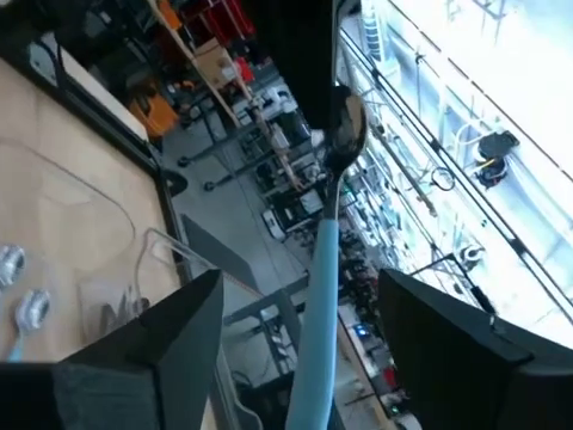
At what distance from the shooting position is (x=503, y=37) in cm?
354.2

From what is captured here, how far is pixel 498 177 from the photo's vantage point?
419.8 cm

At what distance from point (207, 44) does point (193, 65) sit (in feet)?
0.621

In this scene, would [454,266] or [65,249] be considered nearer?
[65,249]

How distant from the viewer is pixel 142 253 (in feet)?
1.978

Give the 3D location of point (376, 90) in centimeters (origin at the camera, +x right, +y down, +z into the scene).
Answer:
(116.3, -162.7, 512.0)

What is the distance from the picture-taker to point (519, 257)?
12.963ft

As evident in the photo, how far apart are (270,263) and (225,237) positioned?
1.232 metres

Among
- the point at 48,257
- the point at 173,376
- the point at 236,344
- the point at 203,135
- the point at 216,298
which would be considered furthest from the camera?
the point at 203,135

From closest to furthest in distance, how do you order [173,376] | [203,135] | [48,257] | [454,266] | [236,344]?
[173,376]
[48,257]
[236,344]
[203,135]
[454,266]

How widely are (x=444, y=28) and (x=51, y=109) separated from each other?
460.1cm

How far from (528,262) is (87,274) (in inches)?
170.56

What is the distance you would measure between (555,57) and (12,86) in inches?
148.29

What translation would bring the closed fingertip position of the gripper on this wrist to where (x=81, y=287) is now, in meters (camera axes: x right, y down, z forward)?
(-0.243, 0.065, 0.325)

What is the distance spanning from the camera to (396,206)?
4.981 m

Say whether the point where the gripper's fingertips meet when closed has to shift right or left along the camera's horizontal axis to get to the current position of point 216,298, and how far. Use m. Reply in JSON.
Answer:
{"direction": "left", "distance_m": 0.021}

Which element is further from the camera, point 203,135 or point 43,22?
point 203,135

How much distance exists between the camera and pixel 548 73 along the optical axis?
325.5 centimetres

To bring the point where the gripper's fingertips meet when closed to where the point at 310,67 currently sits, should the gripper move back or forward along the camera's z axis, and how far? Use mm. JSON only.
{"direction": "forward", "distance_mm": 64}

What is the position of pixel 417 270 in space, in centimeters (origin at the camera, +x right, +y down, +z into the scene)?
(158.0, 67.6, 480.5)

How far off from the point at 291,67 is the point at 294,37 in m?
0.013

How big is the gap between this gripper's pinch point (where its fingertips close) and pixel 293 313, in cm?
288.3

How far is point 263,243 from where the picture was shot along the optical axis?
5104 mm

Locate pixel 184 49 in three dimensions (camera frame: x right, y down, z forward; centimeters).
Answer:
(-77.5, -124.8, 287.0)

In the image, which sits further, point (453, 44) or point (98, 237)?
point (453, 44)

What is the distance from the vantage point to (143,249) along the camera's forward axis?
61.5cm

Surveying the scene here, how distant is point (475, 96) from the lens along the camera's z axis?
4.178 metres
